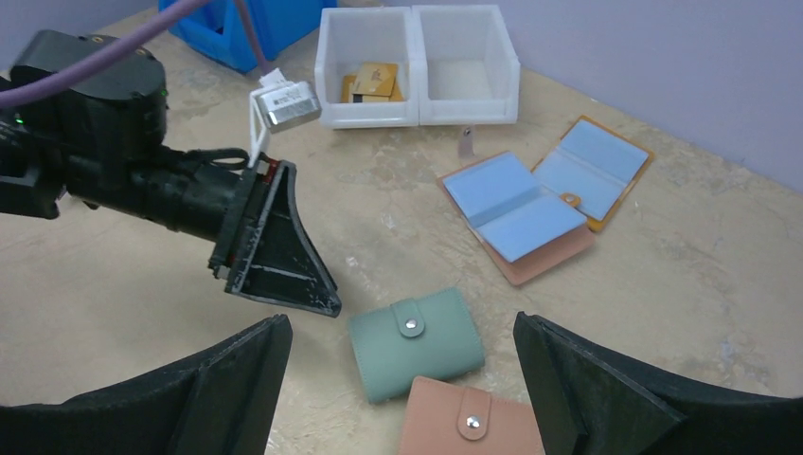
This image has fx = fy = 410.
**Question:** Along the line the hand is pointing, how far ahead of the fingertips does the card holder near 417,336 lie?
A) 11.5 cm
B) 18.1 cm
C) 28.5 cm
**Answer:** A

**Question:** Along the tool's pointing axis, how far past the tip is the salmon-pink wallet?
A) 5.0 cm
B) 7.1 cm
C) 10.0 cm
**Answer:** A

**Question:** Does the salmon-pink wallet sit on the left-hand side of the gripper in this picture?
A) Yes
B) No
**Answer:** B

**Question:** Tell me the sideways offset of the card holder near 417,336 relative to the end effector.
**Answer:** Right by 1.1 cm.

